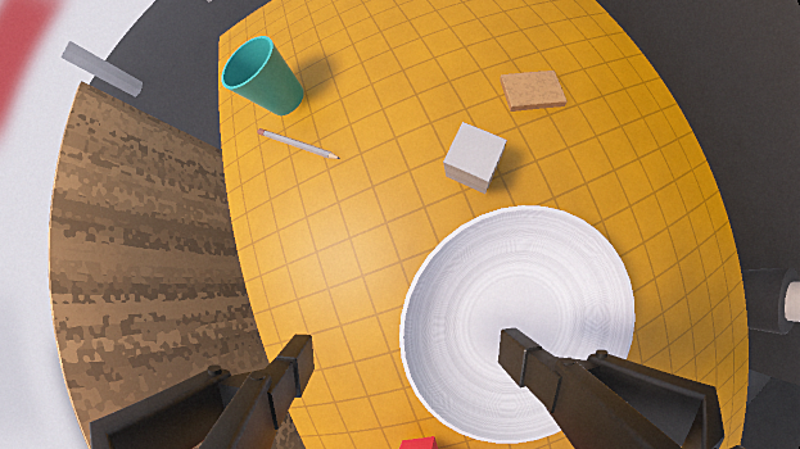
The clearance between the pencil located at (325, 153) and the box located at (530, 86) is 170 millimetres.
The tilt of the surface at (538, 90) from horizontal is 0 deg.
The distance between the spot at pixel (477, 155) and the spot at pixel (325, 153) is 148 millimetres.
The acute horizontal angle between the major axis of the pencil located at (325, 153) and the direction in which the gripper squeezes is 26 deg.
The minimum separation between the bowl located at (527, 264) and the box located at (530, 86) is 107 millimetres.
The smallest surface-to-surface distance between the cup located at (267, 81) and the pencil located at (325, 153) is 22 millimetres.
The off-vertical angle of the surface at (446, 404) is 31 deg.
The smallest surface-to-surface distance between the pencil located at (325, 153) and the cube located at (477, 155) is 103 millimetres.
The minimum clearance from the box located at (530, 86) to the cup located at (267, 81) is 214 millimetres.
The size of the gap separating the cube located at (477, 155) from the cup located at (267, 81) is 183 millimetres.
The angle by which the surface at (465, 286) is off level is 29 deg.
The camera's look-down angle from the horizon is 75 deg.
